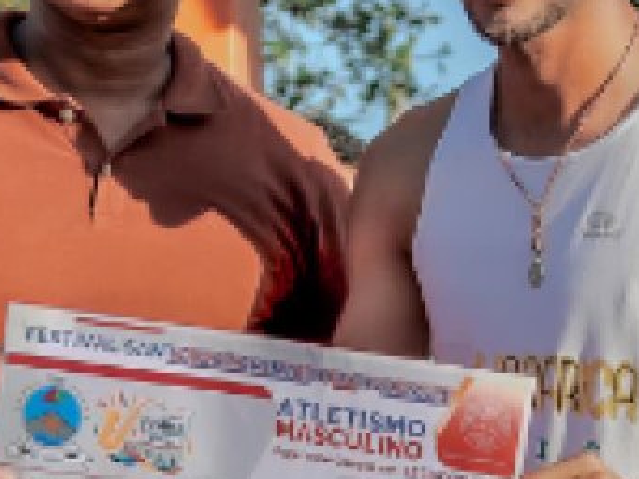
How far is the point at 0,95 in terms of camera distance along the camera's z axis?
2.56 metres

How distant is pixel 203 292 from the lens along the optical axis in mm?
2512

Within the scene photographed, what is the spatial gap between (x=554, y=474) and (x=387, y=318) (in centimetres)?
39

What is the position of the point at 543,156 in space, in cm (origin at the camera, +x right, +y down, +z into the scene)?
(20, -7, 241)

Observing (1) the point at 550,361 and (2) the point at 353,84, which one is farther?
(2) the point at 353,84

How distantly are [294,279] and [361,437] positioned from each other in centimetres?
44

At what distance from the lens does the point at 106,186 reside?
253 cm

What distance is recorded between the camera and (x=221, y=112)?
8.73 feet

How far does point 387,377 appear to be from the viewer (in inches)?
86.5

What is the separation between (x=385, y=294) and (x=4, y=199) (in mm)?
361

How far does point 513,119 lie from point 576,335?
0.89 feet

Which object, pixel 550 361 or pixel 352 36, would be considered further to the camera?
pixel 352 36

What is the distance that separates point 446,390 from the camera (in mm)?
2177

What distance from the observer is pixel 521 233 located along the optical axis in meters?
2.36

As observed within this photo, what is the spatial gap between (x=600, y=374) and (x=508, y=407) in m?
0.16

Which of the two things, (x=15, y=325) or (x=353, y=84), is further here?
(x=353, y=84)

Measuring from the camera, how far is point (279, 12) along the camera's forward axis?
11.6 meters

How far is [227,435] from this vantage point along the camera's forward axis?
225cm

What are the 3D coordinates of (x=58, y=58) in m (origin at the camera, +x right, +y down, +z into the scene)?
(-0.25, -0.18, 2.63)

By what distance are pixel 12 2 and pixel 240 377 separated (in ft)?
23.6

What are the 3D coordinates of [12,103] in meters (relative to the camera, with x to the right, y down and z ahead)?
(-0.29, -0.13, 2.57)
